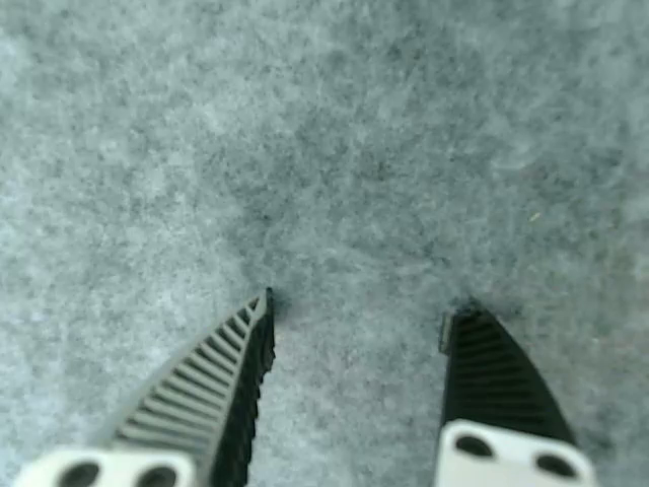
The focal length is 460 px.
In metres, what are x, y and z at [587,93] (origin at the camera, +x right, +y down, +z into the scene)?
(0.061, -0.032, 0.104)

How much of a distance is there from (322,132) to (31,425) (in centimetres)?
11.1

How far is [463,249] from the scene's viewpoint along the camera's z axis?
0.11 m

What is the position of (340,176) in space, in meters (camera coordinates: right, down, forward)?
(0.006, -0.015, 0.107)

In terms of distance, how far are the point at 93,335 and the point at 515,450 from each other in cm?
9.8

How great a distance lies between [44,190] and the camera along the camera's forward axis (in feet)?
0.34

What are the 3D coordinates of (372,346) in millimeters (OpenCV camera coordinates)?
(15, 28, 121)

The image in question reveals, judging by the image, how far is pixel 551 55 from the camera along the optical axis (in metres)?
0.10

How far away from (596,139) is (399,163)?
0.05m

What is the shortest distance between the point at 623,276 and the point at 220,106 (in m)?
0.11

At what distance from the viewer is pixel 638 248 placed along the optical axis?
114mm

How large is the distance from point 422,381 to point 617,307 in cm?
5.3

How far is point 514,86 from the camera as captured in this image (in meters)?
0.10

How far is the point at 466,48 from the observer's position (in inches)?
3.95

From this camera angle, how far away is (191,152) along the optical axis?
10.4cm

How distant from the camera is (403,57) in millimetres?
100

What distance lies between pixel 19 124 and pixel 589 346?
14.8 cm

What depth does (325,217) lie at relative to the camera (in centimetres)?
11.0
